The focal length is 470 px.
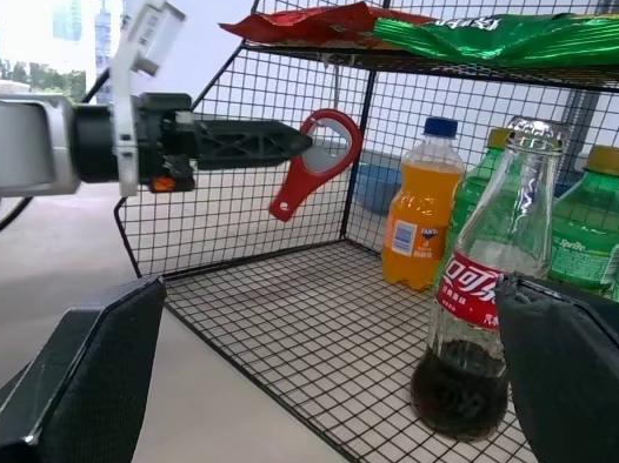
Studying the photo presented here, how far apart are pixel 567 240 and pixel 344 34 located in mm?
221

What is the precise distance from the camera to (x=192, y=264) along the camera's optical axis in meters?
0.448

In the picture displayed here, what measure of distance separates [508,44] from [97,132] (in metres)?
0.234

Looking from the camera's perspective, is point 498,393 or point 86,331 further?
point 498,393

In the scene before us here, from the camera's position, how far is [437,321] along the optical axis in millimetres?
269

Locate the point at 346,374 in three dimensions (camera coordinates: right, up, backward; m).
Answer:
(0.026, -0.099, -0.323)

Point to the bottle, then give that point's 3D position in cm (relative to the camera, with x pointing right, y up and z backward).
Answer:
[483,283], at (8.9, -2.7, -24.3)

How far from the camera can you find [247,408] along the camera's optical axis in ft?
0.900

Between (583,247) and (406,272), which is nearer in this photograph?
(583,247)

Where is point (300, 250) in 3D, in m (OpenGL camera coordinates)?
(-0.010, -0.022, -0.526)

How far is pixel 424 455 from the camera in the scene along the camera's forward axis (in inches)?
10.21

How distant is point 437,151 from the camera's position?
43.9 centimetres

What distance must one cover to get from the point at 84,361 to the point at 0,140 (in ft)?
0.814

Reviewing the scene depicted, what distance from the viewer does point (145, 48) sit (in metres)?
0.271

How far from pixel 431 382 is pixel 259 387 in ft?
0.346

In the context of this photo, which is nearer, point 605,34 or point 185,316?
point 605,34

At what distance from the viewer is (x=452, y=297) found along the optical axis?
0.255 m

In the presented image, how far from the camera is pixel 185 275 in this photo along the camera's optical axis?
42.4 cm
